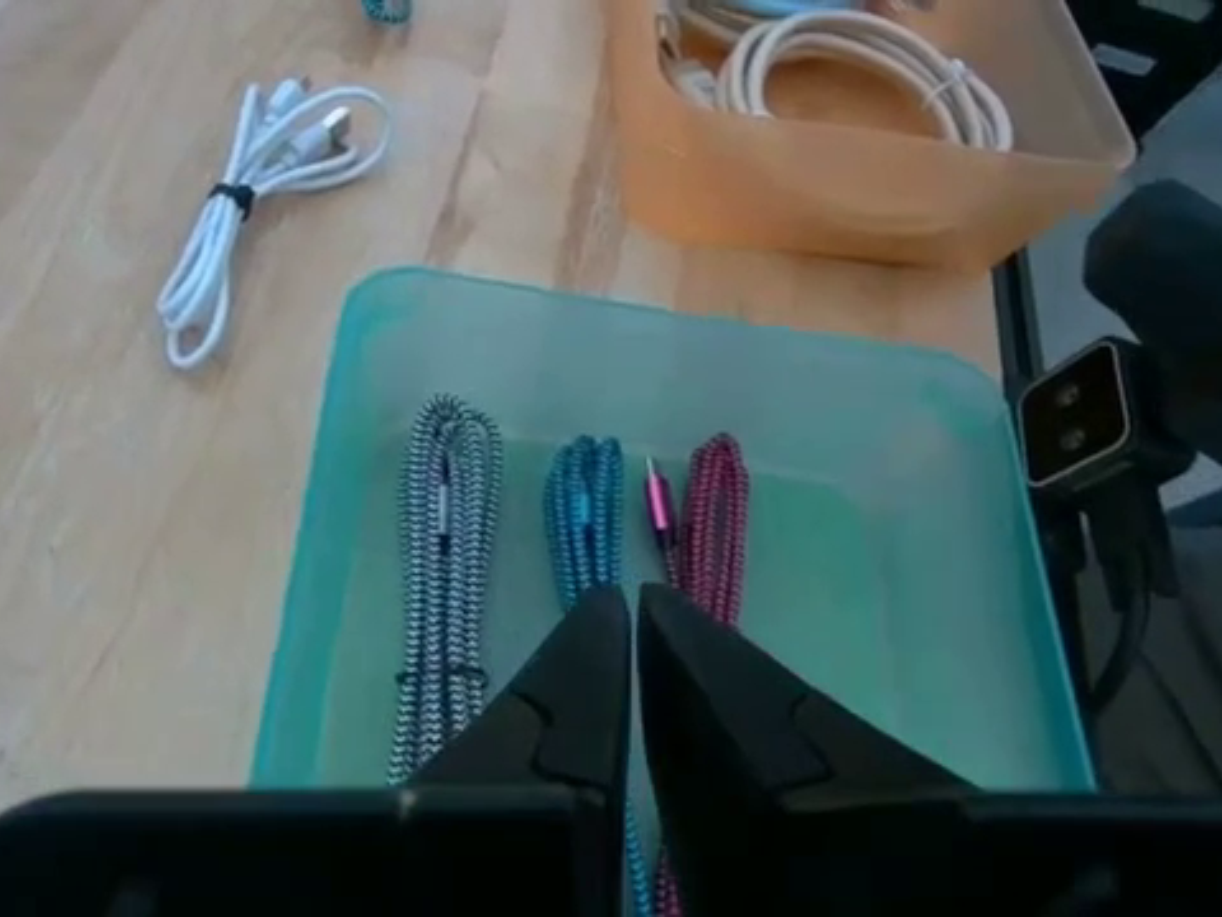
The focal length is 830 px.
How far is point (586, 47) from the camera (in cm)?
38.0
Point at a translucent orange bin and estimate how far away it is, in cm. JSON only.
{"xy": [831, 179], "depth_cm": 30.0}
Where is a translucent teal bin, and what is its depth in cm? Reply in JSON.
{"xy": [897, 610], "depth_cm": 27.4}
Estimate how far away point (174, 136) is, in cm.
31.1
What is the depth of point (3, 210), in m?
0.28
